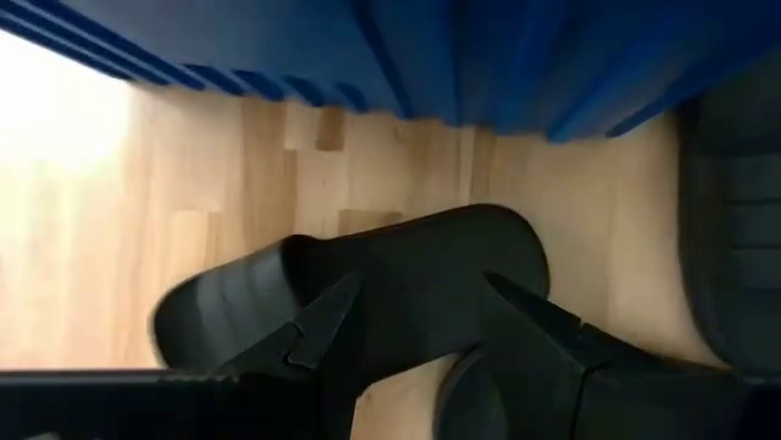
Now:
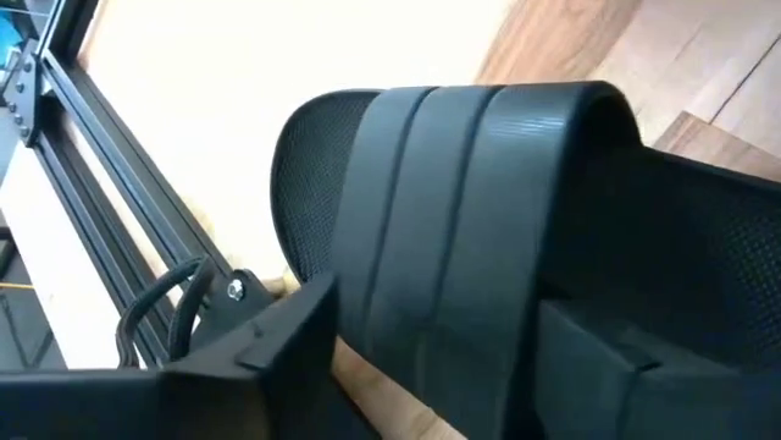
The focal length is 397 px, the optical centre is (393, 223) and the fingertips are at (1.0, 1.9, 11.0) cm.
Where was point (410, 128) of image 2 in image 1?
[224, 291]
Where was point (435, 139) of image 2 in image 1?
[236, 291]
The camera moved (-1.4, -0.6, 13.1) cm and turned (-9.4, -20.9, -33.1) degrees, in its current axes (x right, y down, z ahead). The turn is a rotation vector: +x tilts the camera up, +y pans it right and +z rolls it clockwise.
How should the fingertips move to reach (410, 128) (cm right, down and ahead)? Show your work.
Match in image 1: (224, 291)
Lens distortion: small
With the camera's turn undone = (224, 291) rotated by (9.4, 20.9, 33.1) degrees = (380, 170)
Shift in y = 170 - 128 = 42 px
Pixels from centre = 170 - 223 = -53 px
Depth = (focal length · move down - pixels from centre · move ahead) / shift = (397 · (-0.6) - (-53) · 13.1) / 42 = (-238.2 - (-694.3)) / 42 = 456.1 / 42 = 10.9 cm
Right of the camera = (x - centre x) · depth / focal length = (410 - 393) · 10.9 / 397 = 0.5 cm
Down from the camera = (y - centre y) · depth / focal length = (128 - 223) · 10.9 / 397 = -2.6 cm
From the fingertips = (right, down, depth) - fingertips = (0.5, -2.6, 10.9) - (1.0, 1.9, 11.0) = (-0.5, -4.5, -0.1) cm
Between the fingers? no
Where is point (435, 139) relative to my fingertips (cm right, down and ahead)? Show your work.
Match in image 1: (236, 291)
Lens distortion: small
With the camera's turn undone = (236, 291) rotated by (9.4, 20.9, 33.1) degrees = (389, 175)
Shift in x = 389 - 435 = -46 px
Pixels from centre = 389 - 393 = -4 px
Depth = (focal length · move right - pixels from centre · move ahead) / shift = (397 · (-1.4) - (-4) · 13.1) / (-46) = (-555.8 - (-52.4)) / (-46) = -503.4 / (-46) = 10.9 cm
Right of the camera = (x - centre x) · depth / focal length = (435 - 393) · 10.9 / 397 = 1.2 cm
Down from the camera = (y - centre y) · depth / focal length = (139 - 223) · 10.9 / 397 = -2.3 cm
From the fingertips = (right, down, depth) - fingertips = (1.2, -2.3, 10.9) - (1.0, 1.9, 11.0) = (0.2, -4.2, -0.1) cm
Between the fingers? no
